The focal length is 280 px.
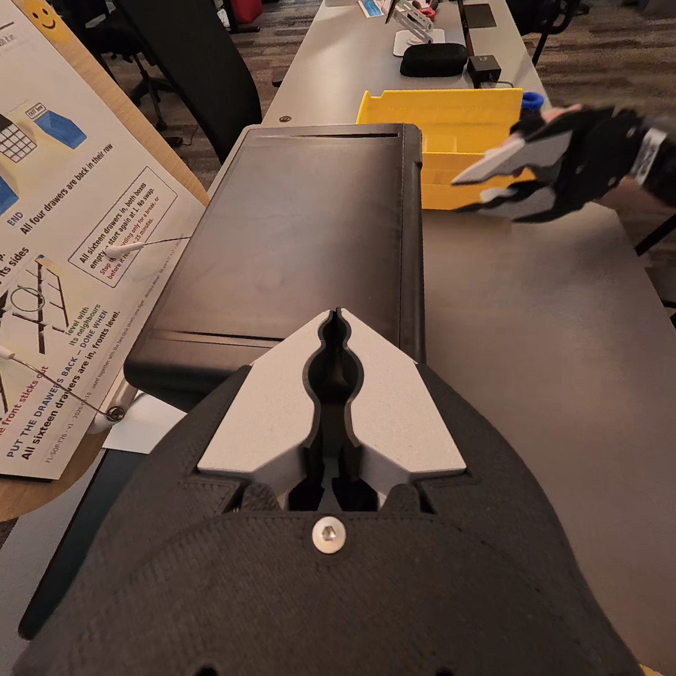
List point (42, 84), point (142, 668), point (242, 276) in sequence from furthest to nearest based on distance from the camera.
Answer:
point (42, 84) → point (242, 276) → point (142, 668)

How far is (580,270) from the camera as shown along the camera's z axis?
42.7cm

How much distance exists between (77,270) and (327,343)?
0.22m

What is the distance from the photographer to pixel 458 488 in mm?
61

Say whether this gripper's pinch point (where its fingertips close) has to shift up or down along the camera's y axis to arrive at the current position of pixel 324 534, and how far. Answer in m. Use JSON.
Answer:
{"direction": "down", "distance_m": 0.051}

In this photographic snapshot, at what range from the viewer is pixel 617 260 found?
0.43m

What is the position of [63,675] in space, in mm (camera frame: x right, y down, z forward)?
(-36, 44, 37)

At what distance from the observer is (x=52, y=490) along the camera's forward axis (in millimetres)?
196

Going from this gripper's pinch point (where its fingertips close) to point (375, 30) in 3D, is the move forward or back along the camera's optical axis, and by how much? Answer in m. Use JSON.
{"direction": "forward", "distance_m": 0.923}

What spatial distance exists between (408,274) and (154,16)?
3.135ft

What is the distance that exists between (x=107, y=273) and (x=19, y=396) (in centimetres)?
10.6

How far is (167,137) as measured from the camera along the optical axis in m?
2.14

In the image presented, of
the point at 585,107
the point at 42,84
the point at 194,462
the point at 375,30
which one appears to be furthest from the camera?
the point at 375,30

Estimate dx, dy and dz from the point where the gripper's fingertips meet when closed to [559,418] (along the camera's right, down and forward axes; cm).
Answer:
(25.5, 10.6, 17.3)

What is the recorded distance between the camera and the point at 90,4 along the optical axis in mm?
1944

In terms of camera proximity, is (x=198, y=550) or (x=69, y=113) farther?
(x=69, y=113)

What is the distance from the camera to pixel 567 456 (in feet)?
1.00

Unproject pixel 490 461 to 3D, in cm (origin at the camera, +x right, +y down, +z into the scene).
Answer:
(3.6, 2.9, 6.6)

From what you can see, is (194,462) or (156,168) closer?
(194,462)

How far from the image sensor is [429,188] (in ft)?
1.56

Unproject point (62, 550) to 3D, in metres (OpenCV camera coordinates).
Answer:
(-0.287, 0.221, 0.296)

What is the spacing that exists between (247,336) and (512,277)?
0.43 metres

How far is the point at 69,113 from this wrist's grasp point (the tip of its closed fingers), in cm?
27.3

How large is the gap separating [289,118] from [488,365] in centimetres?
84.1

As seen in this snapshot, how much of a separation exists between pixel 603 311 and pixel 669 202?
0.21 m

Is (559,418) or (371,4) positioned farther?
(371,4)

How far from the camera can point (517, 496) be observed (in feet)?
0.19
